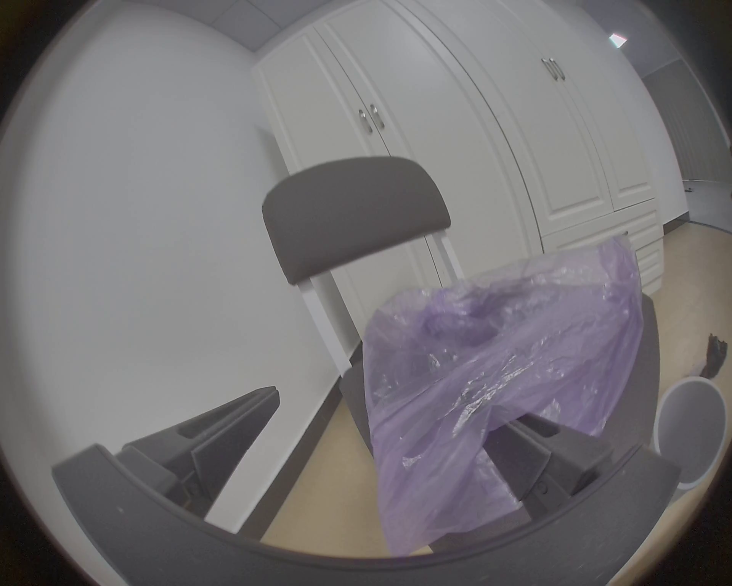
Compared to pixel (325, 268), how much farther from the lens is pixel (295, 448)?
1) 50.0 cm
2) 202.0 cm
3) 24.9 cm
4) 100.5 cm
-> 3
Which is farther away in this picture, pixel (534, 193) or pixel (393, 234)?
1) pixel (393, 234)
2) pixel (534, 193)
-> 2
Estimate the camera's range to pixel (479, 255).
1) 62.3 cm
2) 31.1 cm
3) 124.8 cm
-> 1
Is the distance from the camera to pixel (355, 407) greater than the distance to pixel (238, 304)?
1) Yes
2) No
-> 2
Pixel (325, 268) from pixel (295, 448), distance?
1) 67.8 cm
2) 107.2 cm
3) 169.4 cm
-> 1
